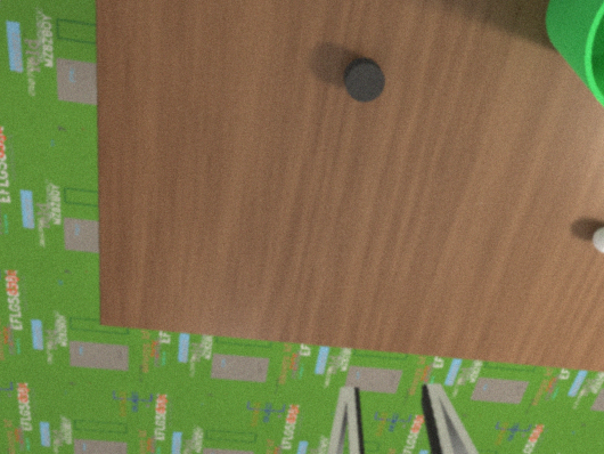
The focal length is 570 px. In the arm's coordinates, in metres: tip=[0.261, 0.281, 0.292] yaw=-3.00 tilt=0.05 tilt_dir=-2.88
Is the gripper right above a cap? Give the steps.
Cap: at (364, 80)
Where the gripper would land: (317, 45)
Offset right in the image ≈ 0.029 m
Offset up in the image ≈ -0.020 m
Image right, in the arm's axes = (cos(yaw), sin(yaw)) = (cos(-3.00), sin(-3.00)) = (-0.990, -0.141)
Image up, in the arm's axes = (-sin(yaw), cos(yaw)) = (0.141, -0.990)
Move = offset right × image right + offset up × image up = 0.029 × (-0.990, -0.141) + (-0.020) × (0.141, -0.990) = (-0.032, 0.016) m
Goal = tip + move = (0.261, 0.281) + (-0.032, 0.016) = (0.229, 0.297) m
Distance to move = √((-0.032)² + 0.016²) = 0.036 m
Lined up (within 0.02 m)? 0.036 ≥ 0.02, so no
